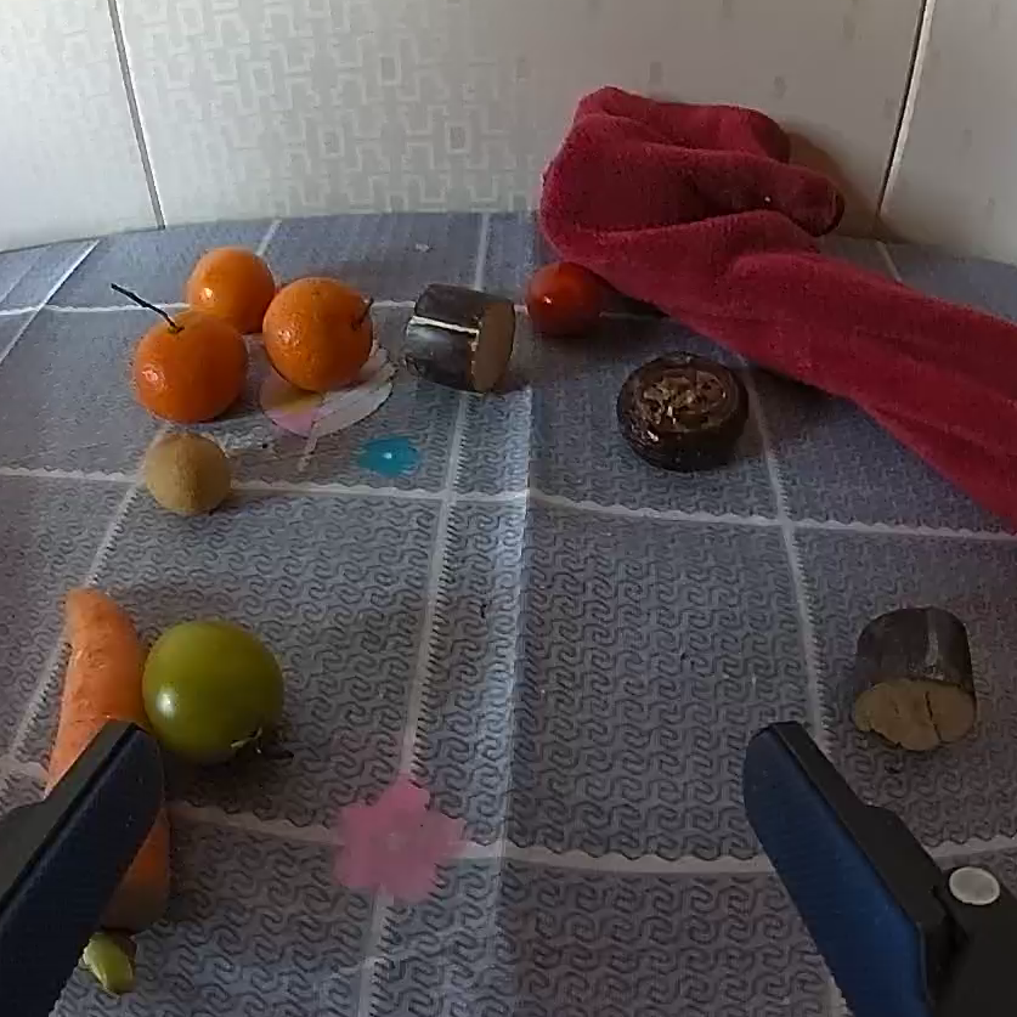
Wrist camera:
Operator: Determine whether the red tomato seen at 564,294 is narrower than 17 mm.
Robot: Nope
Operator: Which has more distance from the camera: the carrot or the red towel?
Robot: The red towel
